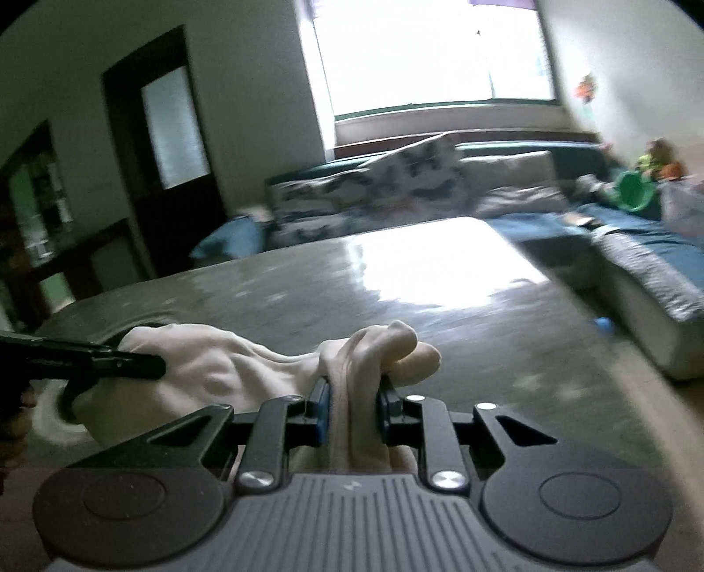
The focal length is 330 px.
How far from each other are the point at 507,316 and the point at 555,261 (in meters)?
1.25

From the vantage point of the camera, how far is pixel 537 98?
2129mm

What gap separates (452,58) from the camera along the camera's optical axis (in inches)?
81.81

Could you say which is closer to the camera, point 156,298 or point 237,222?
point 156,298

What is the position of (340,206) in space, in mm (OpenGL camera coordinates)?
(-77, 550, -1794)

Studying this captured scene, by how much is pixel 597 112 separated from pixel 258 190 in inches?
101.91

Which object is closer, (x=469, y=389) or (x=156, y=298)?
(x=469, y=389)

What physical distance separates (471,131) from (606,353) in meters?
2.37

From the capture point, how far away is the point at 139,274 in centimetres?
237.9

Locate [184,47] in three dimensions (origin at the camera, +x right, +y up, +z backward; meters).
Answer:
(-1.280, 1.936, -1.641)

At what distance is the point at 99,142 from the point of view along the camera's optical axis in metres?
1.82

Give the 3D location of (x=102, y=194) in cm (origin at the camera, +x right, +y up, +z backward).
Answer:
(-213.4, 92.7, -204.9)

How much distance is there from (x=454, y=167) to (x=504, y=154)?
1.375 feet

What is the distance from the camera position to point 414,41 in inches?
79.85

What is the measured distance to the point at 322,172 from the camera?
6.225ft

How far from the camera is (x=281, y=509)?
0.157 feet

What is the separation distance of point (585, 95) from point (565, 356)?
233.0 cm

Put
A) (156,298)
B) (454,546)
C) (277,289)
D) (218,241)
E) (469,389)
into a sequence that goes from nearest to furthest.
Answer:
(454,546)
(469,389)
(277,289)
(156,298)
(218,241)

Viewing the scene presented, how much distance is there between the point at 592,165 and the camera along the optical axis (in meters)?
1.61

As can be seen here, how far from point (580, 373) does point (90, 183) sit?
10.582ft

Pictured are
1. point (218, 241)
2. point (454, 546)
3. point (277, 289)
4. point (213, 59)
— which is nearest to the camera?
point (454, 546)

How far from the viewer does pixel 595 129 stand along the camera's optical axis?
1.72 m
